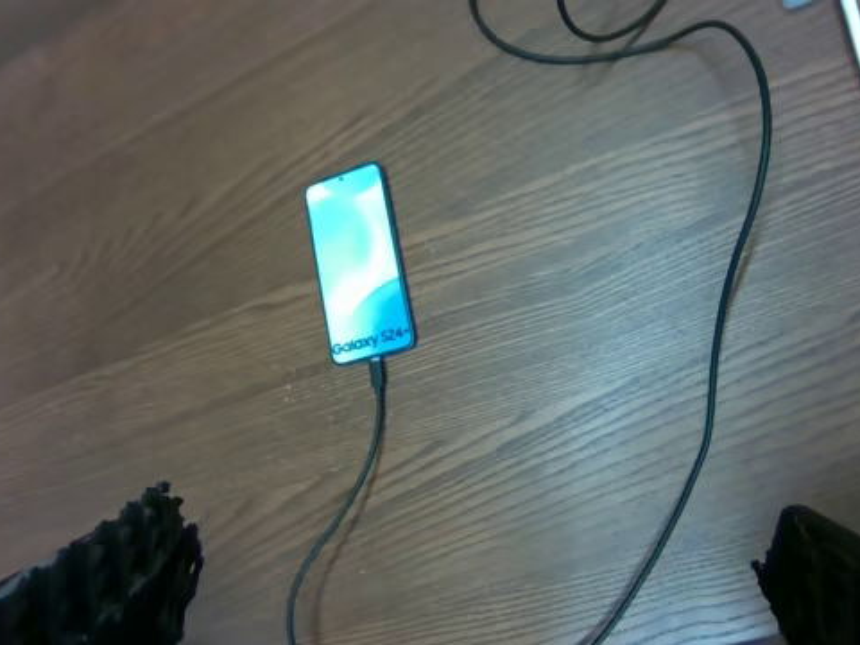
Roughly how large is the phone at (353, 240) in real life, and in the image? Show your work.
True size ≈ 15.8 cm
Edge pixels: (341, 173), (376, 357)
Size in pixels = √((376 - 341)² + (357 - 173)²) = 187 px
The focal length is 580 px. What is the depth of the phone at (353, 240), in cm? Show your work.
Depth = focal length × true size / size in pixels = 580 × 15.8 / 187 = 49.0 cm
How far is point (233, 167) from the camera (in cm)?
53.4
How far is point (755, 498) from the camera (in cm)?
38.0
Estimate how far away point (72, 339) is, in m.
0.575
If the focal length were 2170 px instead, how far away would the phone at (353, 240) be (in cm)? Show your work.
Depth = focal length × true size / size in pixels = 2170 × 15.8 / 187 = 183.3 cm
